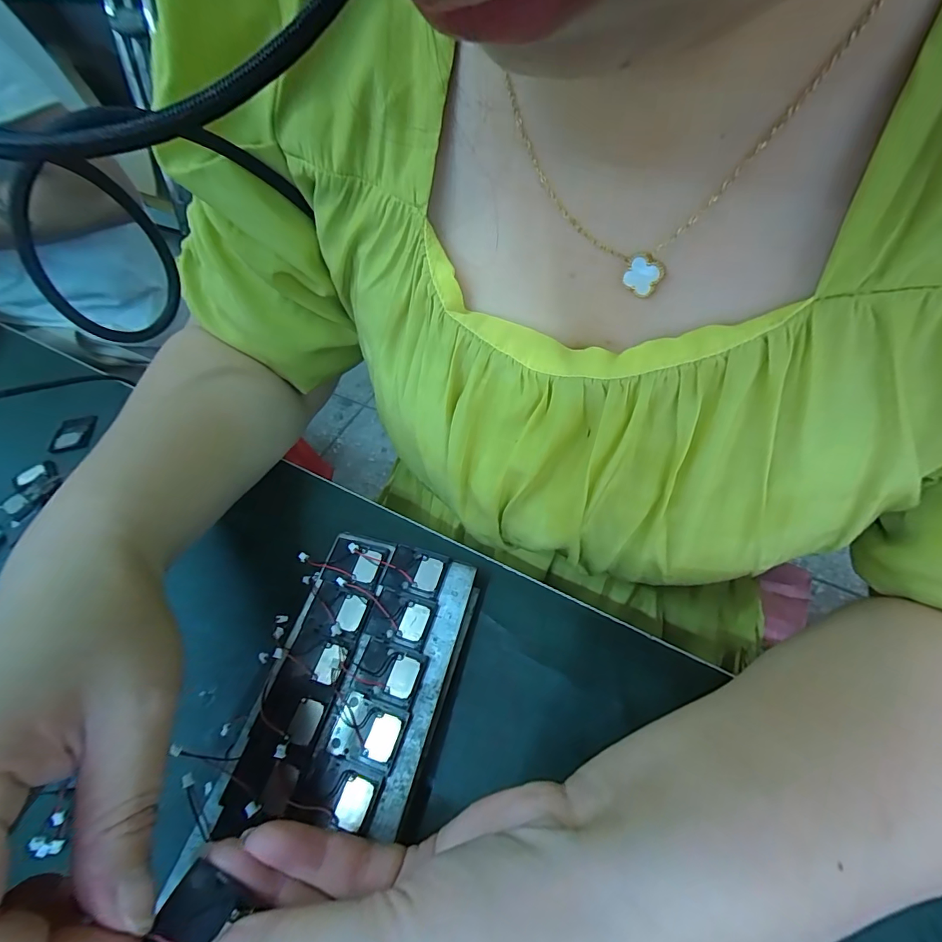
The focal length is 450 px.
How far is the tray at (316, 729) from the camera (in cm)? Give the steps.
Endpoints: (403, 545), (224, 925)
Actual size ~ 19.9 cm
Size in the image = sqrt((403 - 224)**2 + (925 - 545)**2) = 420 px
Distance = focal length * actual size / size in the image = 450 * 19.9 / 420 = 21.3 cm
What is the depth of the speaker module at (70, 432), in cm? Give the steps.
Endpoints: (49, 452), (97, 417)
Actual size ~ 4.4 cm
Size in the image = sqrt((97 - 49)**2 + (452 - 417)**2) = 59 px
Distance = focal length * actual size / size in the image = 450 * 4.4 / 59 = 33.6 cm
